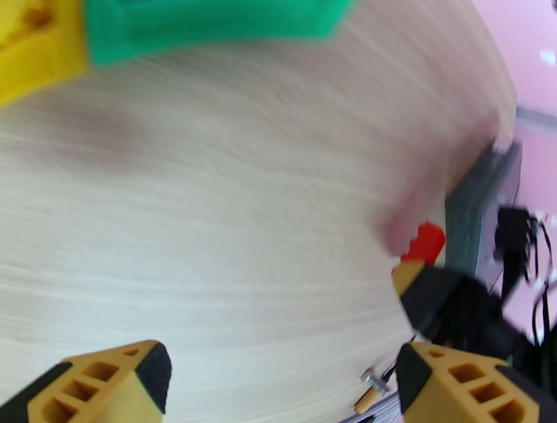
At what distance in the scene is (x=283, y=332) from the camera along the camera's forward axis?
0.778 feet

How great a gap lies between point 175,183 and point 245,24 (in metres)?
0.09

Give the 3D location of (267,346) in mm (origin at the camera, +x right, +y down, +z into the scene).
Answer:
(-11, 110, 232)

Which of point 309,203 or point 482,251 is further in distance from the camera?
point 482,251

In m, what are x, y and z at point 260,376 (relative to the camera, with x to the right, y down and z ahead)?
(-0.019, 0.149, 0.243)

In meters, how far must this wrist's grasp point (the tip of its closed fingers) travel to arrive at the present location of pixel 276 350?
0.17

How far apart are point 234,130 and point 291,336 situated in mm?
179

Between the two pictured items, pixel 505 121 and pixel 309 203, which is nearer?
pixel 309 203

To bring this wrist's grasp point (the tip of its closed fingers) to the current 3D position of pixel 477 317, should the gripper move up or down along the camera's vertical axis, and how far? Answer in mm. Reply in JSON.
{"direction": "down", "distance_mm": 23}

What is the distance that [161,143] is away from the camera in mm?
141

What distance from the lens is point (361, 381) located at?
0.37 metres

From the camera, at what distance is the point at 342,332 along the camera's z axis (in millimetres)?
287

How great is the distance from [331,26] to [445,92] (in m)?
0.21

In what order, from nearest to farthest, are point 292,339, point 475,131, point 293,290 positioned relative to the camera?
point 293,290, point 292,339, point 475,131

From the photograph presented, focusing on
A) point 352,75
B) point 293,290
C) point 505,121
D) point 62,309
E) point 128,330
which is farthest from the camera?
point 505,121

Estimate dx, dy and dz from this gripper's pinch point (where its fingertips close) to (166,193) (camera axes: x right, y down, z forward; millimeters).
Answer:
(-65, -61, 60)

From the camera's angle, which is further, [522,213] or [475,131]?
[475,131]

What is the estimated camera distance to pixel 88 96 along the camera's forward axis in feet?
0.36

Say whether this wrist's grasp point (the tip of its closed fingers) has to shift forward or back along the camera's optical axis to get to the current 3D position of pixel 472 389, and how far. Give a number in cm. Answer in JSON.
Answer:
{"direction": "back", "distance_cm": 3.5}

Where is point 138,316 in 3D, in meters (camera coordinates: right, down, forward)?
(-0.091, 0.064, 0.163)

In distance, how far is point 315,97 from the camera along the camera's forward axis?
0.18 metres

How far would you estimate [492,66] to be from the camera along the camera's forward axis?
0.32 m

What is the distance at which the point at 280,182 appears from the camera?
0.615 feet

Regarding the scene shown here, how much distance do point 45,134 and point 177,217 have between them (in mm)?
92

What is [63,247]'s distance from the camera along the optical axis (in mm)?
125

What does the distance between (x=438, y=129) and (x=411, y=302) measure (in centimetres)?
18.3

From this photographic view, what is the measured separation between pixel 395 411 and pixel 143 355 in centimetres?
76.5
